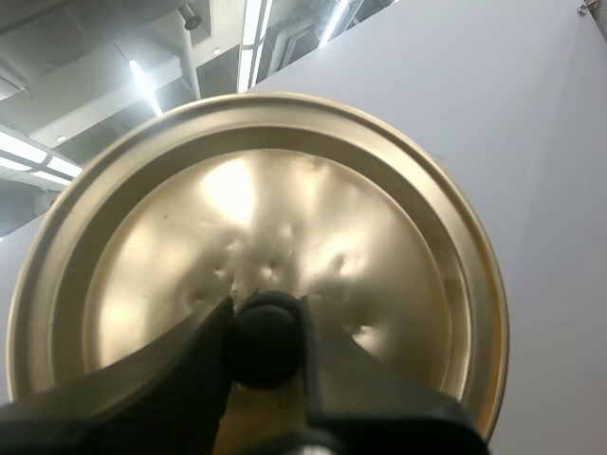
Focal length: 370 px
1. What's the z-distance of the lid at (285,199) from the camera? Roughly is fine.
~0.15 metres
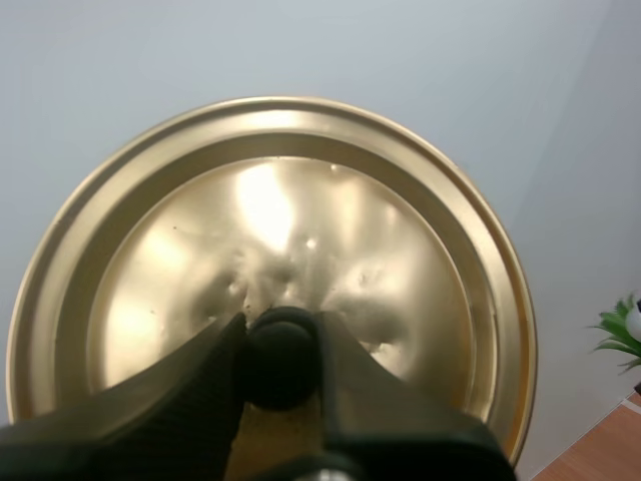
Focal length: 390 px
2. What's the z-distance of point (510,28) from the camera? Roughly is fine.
~0.44 metres
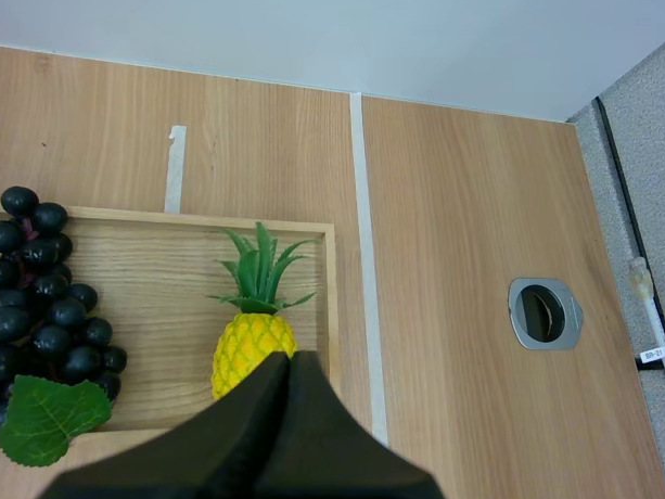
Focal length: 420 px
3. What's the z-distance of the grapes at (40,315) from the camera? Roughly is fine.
~0.26 metres
